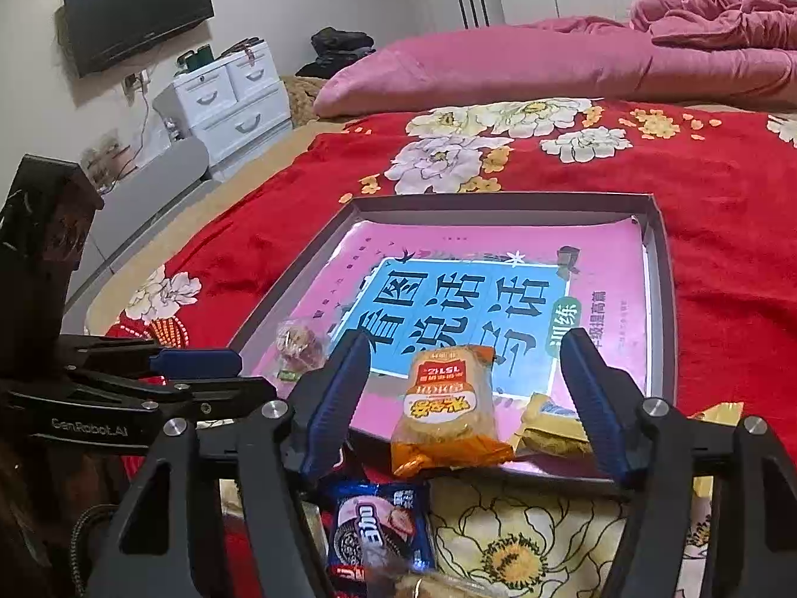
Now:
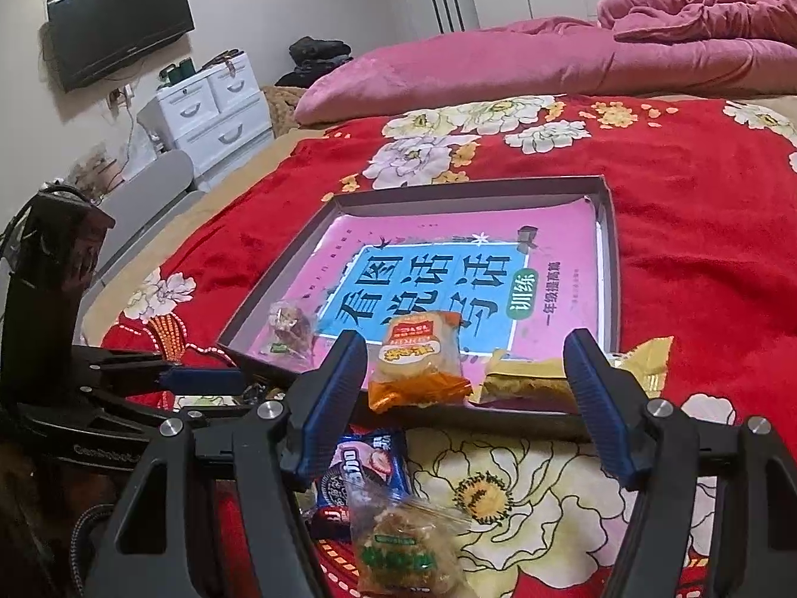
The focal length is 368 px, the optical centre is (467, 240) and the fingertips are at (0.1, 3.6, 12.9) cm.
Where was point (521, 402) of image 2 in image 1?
[565, 463]
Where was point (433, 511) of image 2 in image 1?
[460, 586]
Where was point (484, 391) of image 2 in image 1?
[521, 444]
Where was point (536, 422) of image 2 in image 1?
[580, 486]
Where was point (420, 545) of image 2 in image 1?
out of view
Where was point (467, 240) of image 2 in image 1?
[500, 259]
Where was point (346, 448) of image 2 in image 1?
[362, 503]
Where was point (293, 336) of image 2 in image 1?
[303, 362]
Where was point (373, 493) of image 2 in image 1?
[392, 558]
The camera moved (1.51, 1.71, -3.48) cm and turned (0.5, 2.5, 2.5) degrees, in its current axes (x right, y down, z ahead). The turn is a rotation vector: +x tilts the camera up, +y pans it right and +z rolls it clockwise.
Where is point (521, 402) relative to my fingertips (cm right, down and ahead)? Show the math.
Match in image 1: (565, 463)
Lens distortion: too large to triangulate
Depth by eye: about 18.6 cm
Right of the camera: about 2.9 cm
Down from the camera: about 8.9 cm
Offset = (right, down, depth) - fingertips = (2.9, 8.9, 18.6) - (0.1, 3.6, 12.9) = (2.8, 5.3, 5.7) cm
If I closed now, would that point be between the fingertips? no
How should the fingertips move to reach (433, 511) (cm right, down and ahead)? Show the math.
Match in image 1: (460, 586)
Lens distortion: too large to triangulate
Depth by eye: about 12.6 cm
Right of the camera: about -1.5 cm
Down from the camera: about 11.7 cm
Offset = (right, down, depth) - fingertips = (-1.5, 11.7, 12.6) - (0.1, 3.6, 12.9) = (-1.6, 8.1, -0.3) cm
If I closed now, would that point be between the fingertips? no
